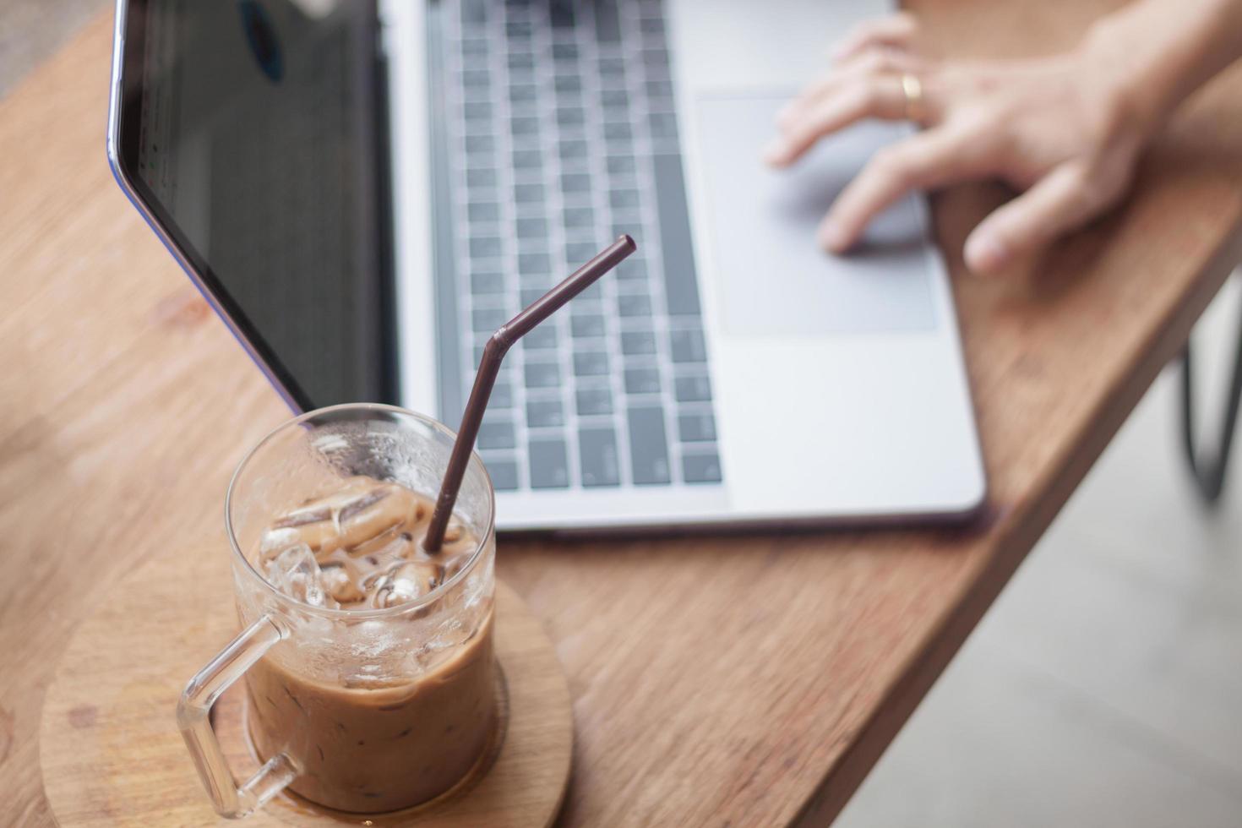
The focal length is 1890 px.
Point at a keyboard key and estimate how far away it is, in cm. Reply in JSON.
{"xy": [676, 236], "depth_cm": 81.7}
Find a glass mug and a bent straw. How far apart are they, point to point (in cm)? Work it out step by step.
Glass mug: at (351, 661), depth ≈ 56.6 cm
Bent straw: at (494, 367), depth ≈ 54.4 cm
Difference across the image ≈ 9.8 cm
Depth difference = 56.6 - 54.4 = 2.2 cm
Straight-line distance = sqrt(difference across the image^2 + depth difference^2) = sqrt(9.8^2 + 2.2^2) = 10.0 cm
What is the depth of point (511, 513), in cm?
69.9
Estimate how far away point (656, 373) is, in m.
0.764
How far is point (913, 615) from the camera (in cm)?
68.7
